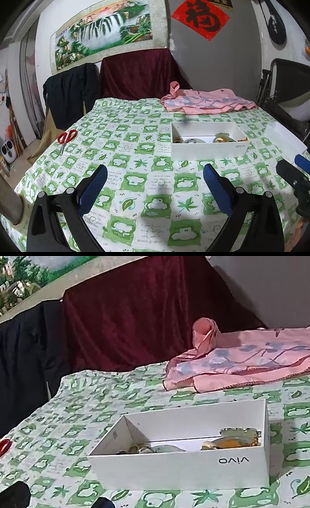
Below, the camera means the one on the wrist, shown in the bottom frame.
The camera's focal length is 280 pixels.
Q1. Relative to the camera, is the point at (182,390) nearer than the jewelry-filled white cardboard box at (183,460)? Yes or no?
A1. No.

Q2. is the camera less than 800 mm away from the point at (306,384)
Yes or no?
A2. Yes.

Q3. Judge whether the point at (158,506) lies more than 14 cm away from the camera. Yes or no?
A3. Yes.

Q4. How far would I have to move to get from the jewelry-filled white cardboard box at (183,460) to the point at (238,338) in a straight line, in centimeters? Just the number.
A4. 56.5

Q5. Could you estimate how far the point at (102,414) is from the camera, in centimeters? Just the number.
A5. 51.9

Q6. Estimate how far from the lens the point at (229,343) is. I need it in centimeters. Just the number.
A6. 71.1

